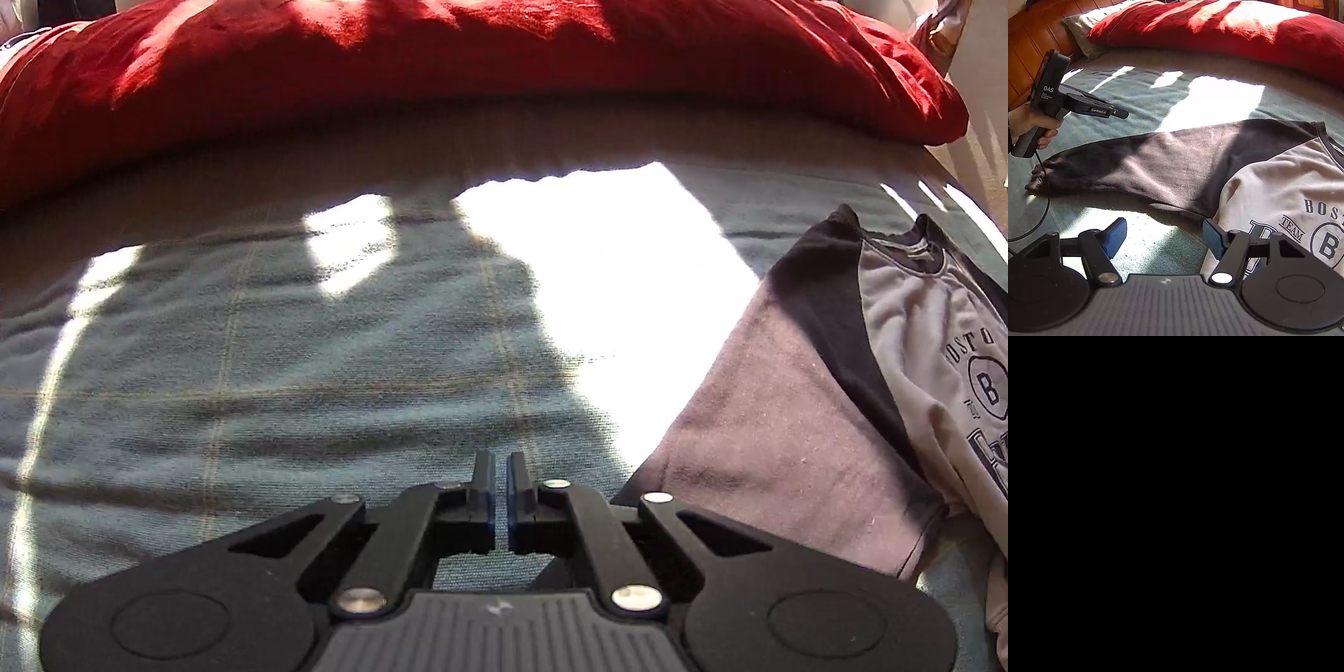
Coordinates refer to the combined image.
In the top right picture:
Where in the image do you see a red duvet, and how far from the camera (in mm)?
[1224,29], 440 mm

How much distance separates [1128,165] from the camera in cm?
32.5

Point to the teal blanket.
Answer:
(1133, 93)

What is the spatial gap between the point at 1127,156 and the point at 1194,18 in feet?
1.78

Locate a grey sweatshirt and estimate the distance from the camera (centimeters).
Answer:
[1287,186], 22.7 centimeters

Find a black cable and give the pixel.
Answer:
(1048, 201)

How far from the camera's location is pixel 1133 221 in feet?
0.85

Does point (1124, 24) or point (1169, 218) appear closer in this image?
point (1169, 218)

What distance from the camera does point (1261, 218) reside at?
20.8cm

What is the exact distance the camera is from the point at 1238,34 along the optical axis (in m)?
0.42

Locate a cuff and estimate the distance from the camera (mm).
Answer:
(1037, 181), 355 mm

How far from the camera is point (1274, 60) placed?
404mm

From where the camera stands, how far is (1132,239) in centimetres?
24.4

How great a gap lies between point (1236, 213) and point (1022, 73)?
1.28 meters

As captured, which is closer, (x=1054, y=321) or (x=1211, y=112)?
(x=1054, y=321)

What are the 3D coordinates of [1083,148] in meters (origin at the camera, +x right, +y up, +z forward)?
(-0.197, 0.044, 0.376)

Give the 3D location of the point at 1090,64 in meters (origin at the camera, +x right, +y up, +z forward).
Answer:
(-0.430, 0.540, 0.816)

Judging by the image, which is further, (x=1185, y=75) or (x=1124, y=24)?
(x=1124, y=24)

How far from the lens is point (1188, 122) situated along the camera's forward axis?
0.36 meters

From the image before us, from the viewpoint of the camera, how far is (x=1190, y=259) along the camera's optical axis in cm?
21.1

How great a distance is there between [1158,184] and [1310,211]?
22.2cm

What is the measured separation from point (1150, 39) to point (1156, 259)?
73.0cm
